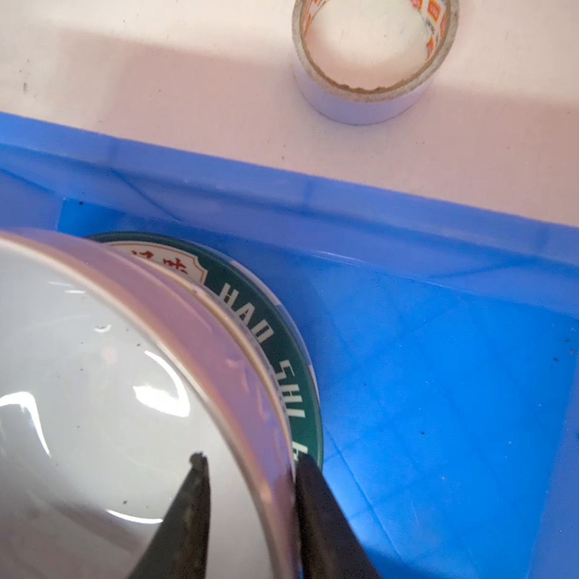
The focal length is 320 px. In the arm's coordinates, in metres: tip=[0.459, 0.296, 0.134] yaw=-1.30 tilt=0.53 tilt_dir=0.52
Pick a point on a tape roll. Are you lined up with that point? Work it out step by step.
Tape roll: pixel (350, 105)
Going straight down, the gripper lands at: (275, 380)
Gap right in the image ≈ 0.045 m
Gap up in the image ≈ 0.152 m
Image right, in the arm's axes = (cos(yaw), sin(yaw)) = (cos(-1.30), sin(-1.30)) = (0.267, -0.964)
Image up, in the arm's axes = (-sin(yaw), cos(yaw)) = (0.964, 0.267)
Move = gap right * image right + gap up * image up = 0.045 * (0.267, -0.964) + 0.152 * (0.964, 0.267) = (0.159, -0.003) m
Target = tip + move = (0.459, 0.296) + (0.159, -0.003) = (0.618, 0.293) m
Length of the move = sqrt(0.159^2 + (-0.003)^2) = 0.159 m
Lined up (within 0.02 m)? 0.159 >= 0.02, so no
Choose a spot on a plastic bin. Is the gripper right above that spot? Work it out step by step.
Plastic bin: pixel (524, 352)
Going straight down, the gripper lands at: (275, 380)
Gap right in the image ≈ 0.144 m
Gap up in the image ≈ 0.019 m
Image right, in the arm's axes = (cos(yaw), sin(yaw)) = (cos(-1.30), sin(-1.30)) = (0.267, -0.964)
Image up, in the arm's axes = (-sin(yaw), cos(yaw)) = (0.964, 0.267)
Move = gap right * image right + gap up * image up = 0.144 * (0.267, -0.964) + 0.019 * (0.964, 0.267) = (0.057, -0.134) m
Target = tip + move = (0.459, 0.296) + (0.057, -0.134) = (0.516, 0.162) m
Length of the move = sqrt(0.057^2 + (-0.134)^2) = 0.146 m
Lined up (within 0.02 m)? 0.146 >= 0.02, so no
